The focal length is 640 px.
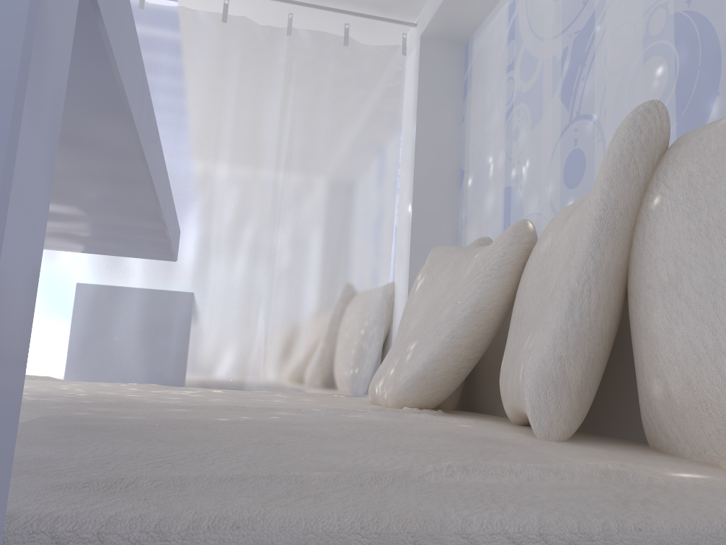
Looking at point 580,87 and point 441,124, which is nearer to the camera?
point 580,87

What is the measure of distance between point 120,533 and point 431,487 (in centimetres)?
23

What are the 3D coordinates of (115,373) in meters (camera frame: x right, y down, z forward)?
(-0.88, 0.36, 2.27)

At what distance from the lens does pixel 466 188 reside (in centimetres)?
254

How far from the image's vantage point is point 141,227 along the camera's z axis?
986 millimetres

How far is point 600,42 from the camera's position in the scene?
66.4 inches

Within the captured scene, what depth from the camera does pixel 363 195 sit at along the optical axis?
2.59 meters

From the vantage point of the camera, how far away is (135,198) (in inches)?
32.1

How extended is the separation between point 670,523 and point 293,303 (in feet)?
6.90

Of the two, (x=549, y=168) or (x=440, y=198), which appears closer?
(x=549, y=168)

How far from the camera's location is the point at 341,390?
8.14 ft

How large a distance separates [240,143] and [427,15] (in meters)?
0.92

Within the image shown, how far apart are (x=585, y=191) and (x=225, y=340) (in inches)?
53.9

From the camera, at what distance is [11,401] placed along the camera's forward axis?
285mm

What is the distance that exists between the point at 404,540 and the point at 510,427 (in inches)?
31.4

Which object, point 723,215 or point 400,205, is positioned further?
point 400,205

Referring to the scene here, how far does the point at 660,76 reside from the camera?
1.44 metres

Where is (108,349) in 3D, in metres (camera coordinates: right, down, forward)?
(-0.90, 0.28, 2.27)

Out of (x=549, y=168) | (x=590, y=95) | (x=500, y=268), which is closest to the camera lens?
(x=500, y=268)

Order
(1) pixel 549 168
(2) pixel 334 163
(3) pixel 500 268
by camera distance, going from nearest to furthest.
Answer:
(3) pixel 500 268 → (1) pixel 549 168 → (2) pixel 334 163

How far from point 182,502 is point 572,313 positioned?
0.68m

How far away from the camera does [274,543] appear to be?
346 mm

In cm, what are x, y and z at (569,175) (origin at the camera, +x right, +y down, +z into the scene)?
(57, -27, 178)
